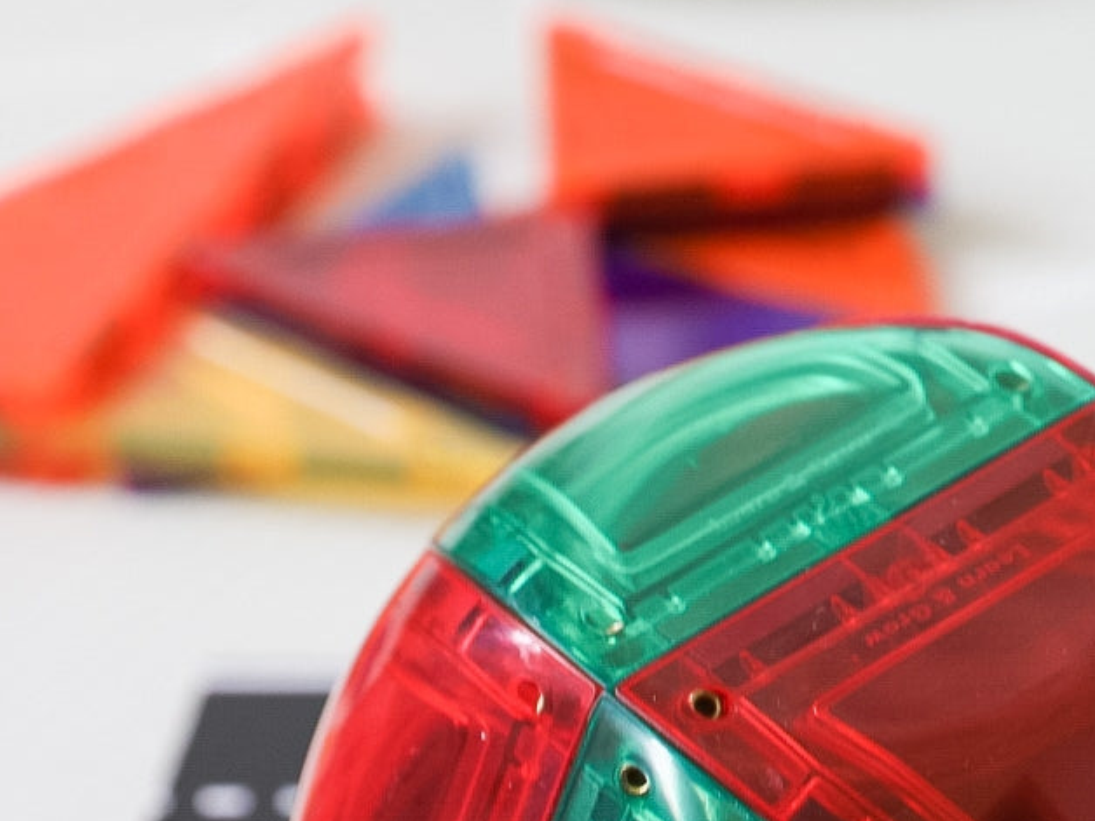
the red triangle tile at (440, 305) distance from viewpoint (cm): 56.4
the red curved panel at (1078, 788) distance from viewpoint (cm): 35.7
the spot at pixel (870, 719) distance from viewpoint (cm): 35.7
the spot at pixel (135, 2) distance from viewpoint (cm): 66.3
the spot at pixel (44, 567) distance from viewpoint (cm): 54.8
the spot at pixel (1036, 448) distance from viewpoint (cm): 38.0
